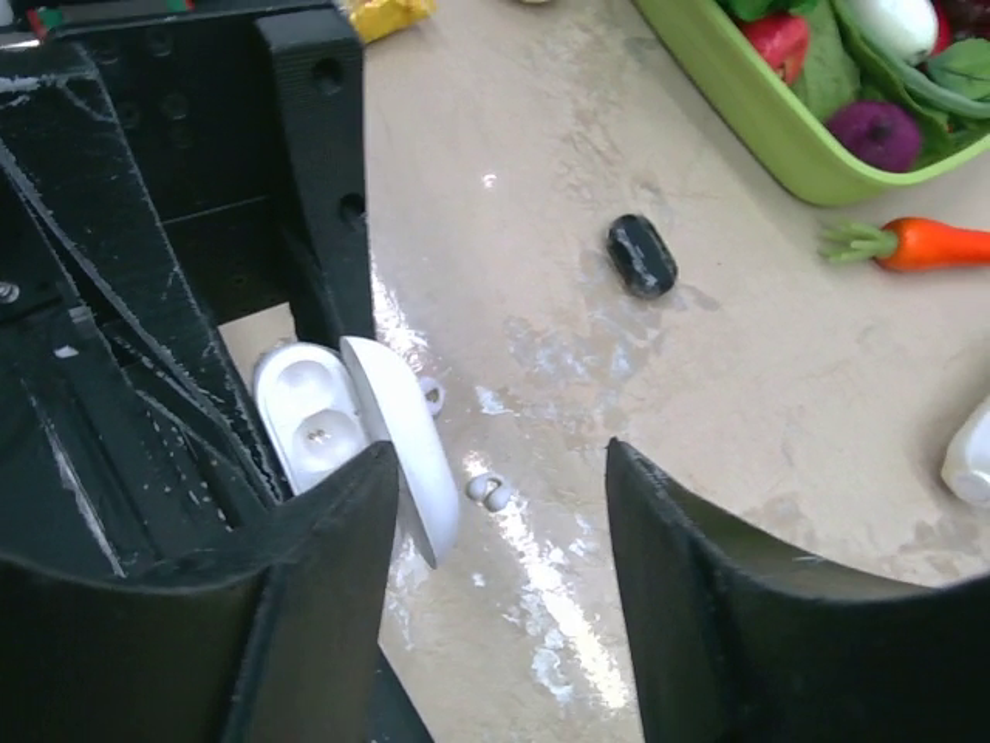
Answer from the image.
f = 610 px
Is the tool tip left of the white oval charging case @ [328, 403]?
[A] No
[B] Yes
A
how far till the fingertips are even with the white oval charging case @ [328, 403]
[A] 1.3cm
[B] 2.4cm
A
